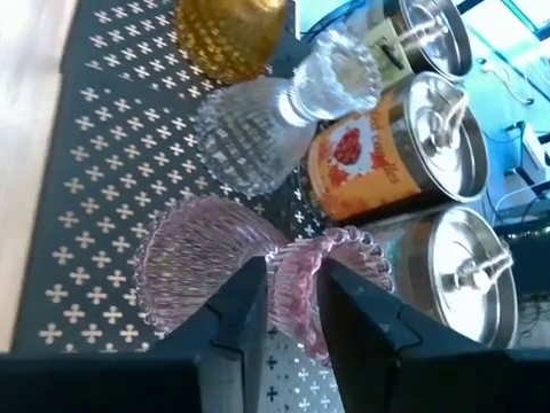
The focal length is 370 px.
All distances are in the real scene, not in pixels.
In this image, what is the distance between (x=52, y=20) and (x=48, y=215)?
241mm

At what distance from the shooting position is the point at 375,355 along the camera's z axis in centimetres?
6.6

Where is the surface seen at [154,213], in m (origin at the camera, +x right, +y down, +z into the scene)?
(-0.059, 0.004, 0.177)

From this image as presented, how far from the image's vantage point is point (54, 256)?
148 mm

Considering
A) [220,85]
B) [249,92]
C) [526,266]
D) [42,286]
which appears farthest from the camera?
[526,266]

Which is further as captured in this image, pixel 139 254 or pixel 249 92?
pixel 249 92

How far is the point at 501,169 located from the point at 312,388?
120.02 inches

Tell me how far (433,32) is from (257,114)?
115 millimetres

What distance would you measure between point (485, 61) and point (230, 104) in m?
3.546

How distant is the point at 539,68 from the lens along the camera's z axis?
12.484 ft

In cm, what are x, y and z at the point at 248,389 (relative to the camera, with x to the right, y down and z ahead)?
(-0.5, 3.2, 6.4)

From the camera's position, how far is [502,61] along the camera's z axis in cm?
332.2

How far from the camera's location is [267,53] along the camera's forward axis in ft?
0.724

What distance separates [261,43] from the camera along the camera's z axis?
212 mm

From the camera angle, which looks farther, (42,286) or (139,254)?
(139,254)

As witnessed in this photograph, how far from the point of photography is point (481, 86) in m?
2.908

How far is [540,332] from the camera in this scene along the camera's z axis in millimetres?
2204

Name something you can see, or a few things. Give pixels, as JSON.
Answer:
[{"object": "clear glass holder", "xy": [261, 131]}, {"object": "frilled cup", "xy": [354, 252]}, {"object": "narrow waist", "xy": [289, 270]}, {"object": "pink ribbed glass holder", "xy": [194, 275]}]
